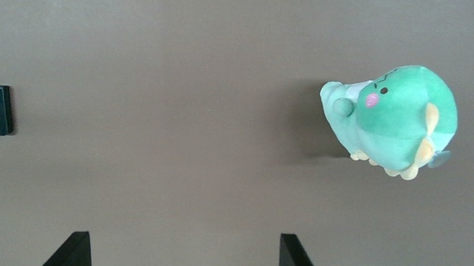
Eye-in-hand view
### In this image, is the green plush dinosaur at 395,120 narrower than 9 inches?
yes

### how far away is the green plush dinosaur at 395,120 from the camera in this shot
14 inches

